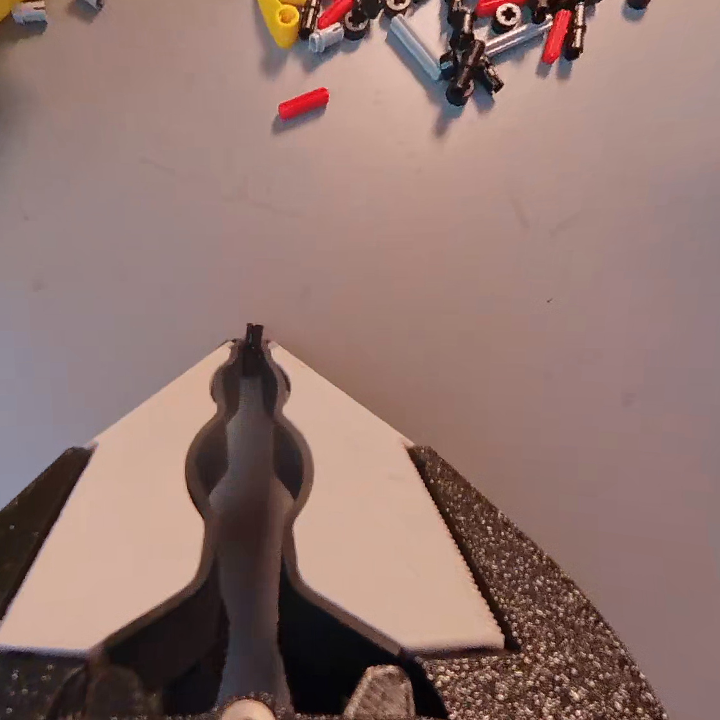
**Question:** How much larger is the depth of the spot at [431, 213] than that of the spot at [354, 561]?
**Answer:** 9.6 centimetres

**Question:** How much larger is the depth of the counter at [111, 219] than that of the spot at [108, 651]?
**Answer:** 9.5 centimetres

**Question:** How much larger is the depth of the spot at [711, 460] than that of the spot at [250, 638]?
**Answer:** 3.5 centimetres

